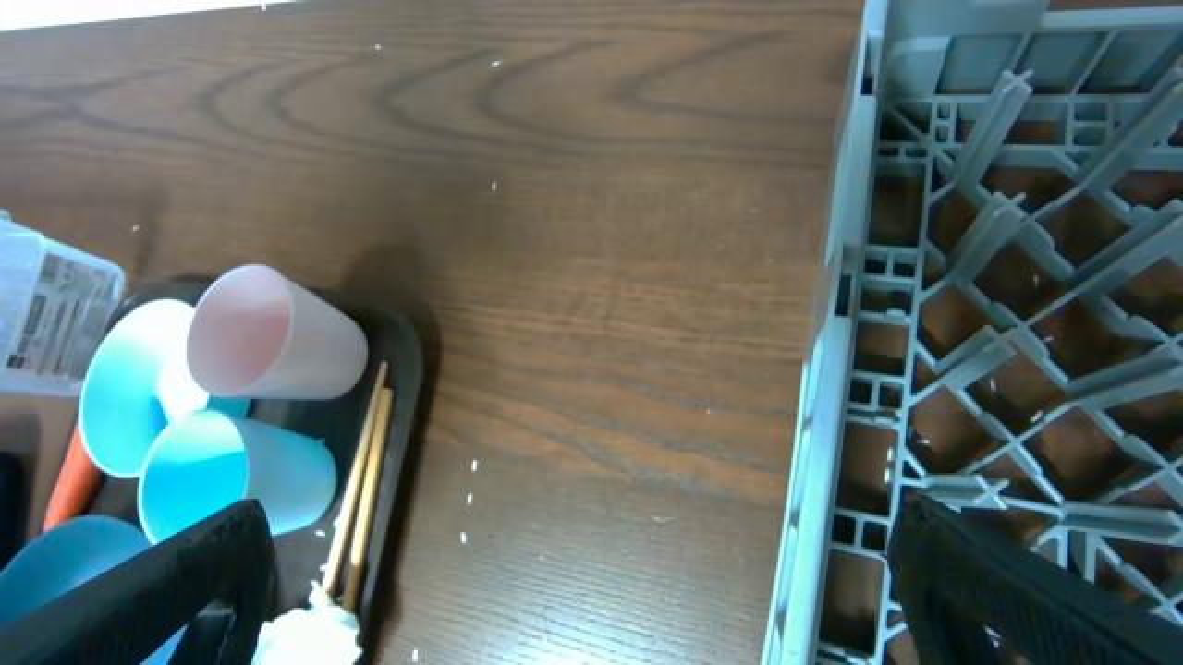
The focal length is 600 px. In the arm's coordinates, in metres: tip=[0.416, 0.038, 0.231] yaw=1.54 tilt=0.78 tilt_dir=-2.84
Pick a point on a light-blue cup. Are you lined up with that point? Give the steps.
Light-blue cup: pixel (224, 459)
Where the gripper would land if it went straight down: (727, 525)
Gap right in the picture ≈ -0.278 m
Gap up in the picture ≈ 0.032 m
Picture right, in the arm's axes = (cos(yaw), sin(yaw)) = (cos(1.54), sin(1.54)) = (0.031, 1.000)
Picture up, in the arm's axes = (-sin(yaw), cos(yaw)) = (-1.000, 0.031)
Move = gap right * picture right + gap up * picture up = -0.278 * (0.031, 1.000) + 0.032 * (-1.000, 0.031) = (-0.041, -0.277) m
Goal = tip + move = (0.416, 0.038) + (-0.041, -0.277) = (0.375, -0.239) m
Distance to move = sqrt((-0.041)^2 + (-0.277)^2) = 0.280 m
Lined up (within 0.02 m)? 0.280 >= 0.02, so no
